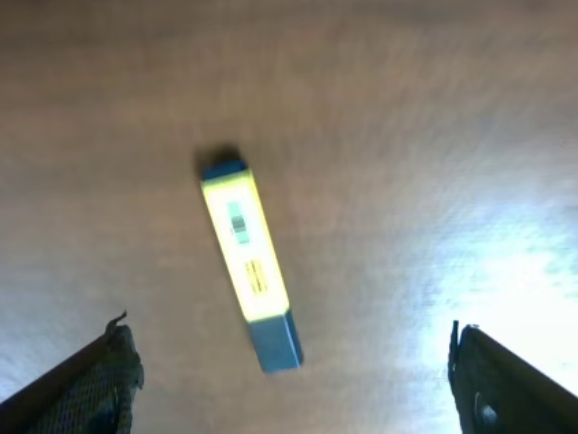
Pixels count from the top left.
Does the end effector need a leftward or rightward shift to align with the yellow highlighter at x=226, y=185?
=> left
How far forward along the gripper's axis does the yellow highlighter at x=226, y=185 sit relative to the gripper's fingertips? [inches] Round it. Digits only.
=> 5
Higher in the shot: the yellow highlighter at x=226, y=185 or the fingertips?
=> the yellow highlighter at x=226, y=185
